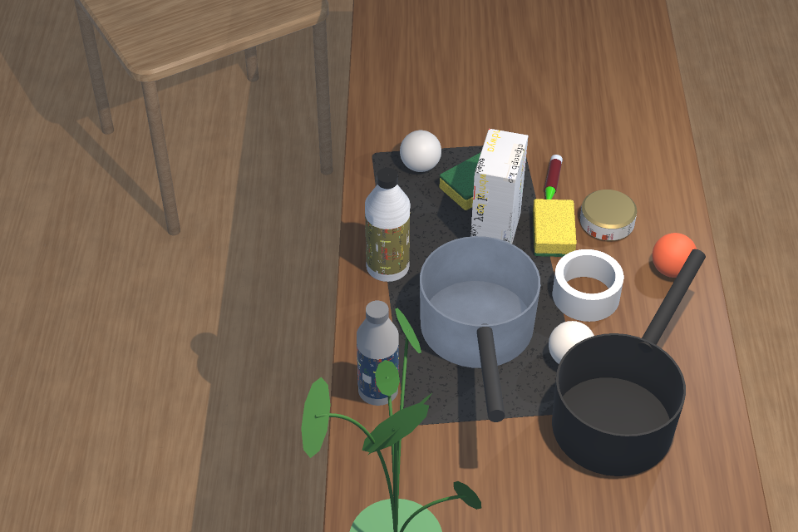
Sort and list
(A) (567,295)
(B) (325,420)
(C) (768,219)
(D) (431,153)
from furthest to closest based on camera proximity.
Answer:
(C) (768,219)
(D) (431,153)
(A) (567,295)
(B) (325,420)

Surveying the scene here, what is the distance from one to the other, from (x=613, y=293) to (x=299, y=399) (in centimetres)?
90.2

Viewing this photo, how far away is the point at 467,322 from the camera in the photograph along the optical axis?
1.97 m

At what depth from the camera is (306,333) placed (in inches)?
109.35

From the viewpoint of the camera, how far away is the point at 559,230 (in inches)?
81.05

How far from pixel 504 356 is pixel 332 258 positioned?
1060mm

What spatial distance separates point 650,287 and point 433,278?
0.33 m

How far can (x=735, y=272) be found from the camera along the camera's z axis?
2.90m

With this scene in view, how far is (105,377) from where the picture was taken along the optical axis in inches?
106.29

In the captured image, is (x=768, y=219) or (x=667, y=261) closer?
(x=667, y=261)

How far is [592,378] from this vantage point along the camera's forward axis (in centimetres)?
190.1

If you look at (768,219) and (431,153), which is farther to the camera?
(768,219)

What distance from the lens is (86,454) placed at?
2576 mm

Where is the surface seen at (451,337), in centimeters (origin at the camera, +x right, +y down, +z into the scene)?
(7.3, 10.0, 188.4)

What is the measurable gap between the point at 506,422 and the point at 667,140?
0.65 meters

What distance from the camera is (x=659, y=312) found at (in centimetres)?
185.6

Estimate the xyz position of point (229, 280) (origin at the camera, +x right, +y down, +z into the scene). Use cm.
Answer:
(-35.9, 3.1, 287.5)
